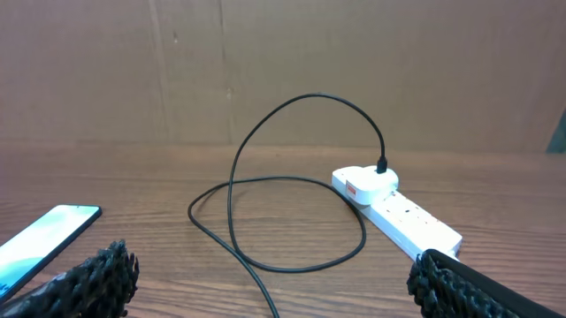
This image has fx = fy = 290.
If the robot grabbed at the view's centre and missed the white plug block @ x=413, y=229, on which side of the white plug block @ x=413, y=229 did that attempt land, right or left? left
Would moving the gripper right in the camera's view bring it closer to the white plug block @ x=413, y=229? yes
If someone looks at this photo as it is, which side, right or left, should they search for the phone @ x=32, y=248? left
